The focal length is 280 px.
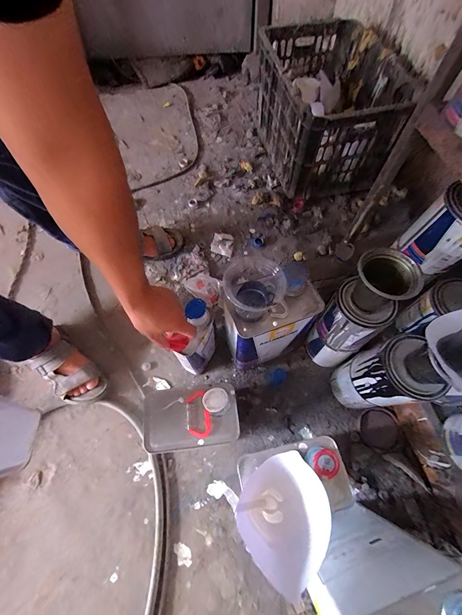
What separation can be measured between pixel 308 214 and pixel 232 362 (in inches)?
22.28

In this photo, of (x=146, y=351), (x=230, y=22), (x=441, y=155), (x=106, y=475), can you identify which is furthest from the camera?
(x=230, y=22)

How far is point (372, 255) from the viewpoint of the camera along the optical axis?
0.464m

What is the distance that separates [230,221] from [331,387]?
1.949 feet

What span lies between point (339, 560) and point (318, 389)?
339 millimetres

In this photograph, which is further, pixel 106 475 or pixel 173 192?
pixel 173 192

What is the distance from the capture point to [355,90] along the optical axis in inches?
36.72

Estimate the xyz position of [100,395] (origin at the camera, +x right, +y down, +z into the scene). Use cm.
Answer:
(-30.6, 20.6, 64.5)

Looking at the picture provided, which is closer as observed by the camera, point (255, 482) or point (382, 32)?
point (255, 482)

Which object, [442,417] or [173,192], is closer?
[442,417]

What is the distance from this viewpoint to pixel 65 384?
25.77 inches

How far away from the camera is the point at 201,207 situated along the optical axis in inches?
36.73

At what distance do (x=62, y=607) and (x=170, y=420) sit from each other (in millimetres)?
413

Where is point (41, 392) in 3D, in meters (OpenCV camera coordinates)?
(-0.501, 0.224, 0.725)

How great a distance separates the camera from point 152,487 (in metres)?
0.598

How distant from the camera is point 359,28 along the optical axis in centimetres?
86.2

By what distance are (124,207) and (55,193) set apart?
66mm

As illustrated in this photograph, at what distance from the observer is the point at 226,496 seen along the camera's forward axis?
0.584 meters

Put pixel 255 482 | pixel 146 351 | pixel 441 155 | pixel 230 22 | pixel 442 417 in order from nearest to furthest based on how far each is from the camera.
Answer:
1. pixel 255 482
2. pixel 441 155
3. pixel 442 417
4. pixel 146 351
5. pixel 230 22

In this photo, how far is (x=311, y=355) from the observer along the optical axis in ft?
2.336

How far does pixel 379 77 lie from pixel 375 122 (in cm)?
22.3

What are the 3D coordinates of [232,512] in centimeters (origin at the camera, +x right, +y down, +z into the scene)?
(0.3, 42.7, 57.2)

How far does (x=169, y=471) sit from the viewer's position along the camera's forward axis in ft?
1.991
